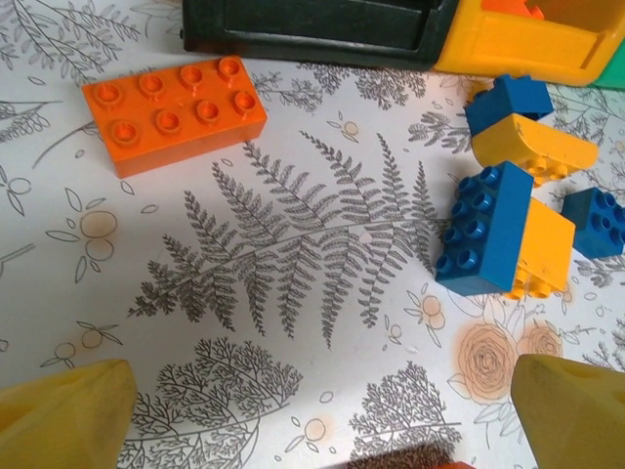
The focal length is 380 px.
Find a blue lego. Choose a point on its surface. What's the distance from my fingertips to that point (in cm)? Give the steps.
Where the fingertips would meet: at (323, 374), depth ≈ 9.4 cm
Blue lego: at (476, 264), depth ≈ 17.3 cm
Forward = object depth - fingertip depth = 17.3 - 9.4 = 7.9 cm
Right of the fingertips ≈ 7.1 cm
Down from the fingertips ≈ -2.1 cm
Straight-line distance = √(forward² + right² + down²) = √(7.9² + 7.1² + (-2.1)²) = 10.8 cm
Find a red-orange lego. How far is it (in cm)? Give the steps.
Pixel: (161, 117)
Edge pixels: (100, 132), (253, 87)
Apparent size = √((253 - 100)² + (132 - 87)²) = 159 px
True size ≈ 6.2 cm
Distance = focal length · true size / apparent size = 380 · 6.2 / 159 = 14.8 cm
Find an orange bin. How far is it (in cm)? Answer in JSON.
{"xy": [567, 48], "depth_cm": 21.2}
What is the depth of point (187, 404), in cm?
14.6
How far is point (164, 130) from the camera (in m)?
0.14
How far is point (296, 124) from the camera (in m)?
0.19
